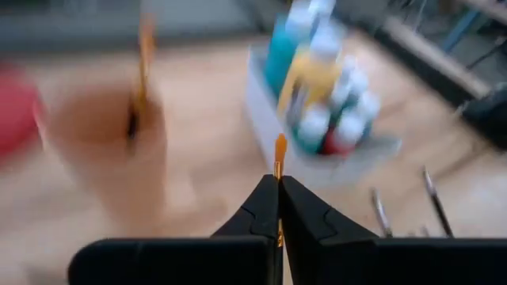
Camera distance of the brush at (138, 102)? Roughly is fine. Use a full sentence.
Measured from the camera, the brush at (138, 102) is 0.20 m away.
Camera distance of the yellow bottle at (315, 70)? Roughly is fine. Use a full sentence.
Measured from the camera, the yellow bottle at (315, 70) is 0.24 m away.
What's the physical length of the yellow bottle at (315, 70)? Roughly is fine. Use a full sentence.
The longest measurement of the yellow bottle at (315, 70) is around 0.10 m.
Exceeds 0.07 m in width: the yellow bottle at (315, 70)? (Y/N)
N
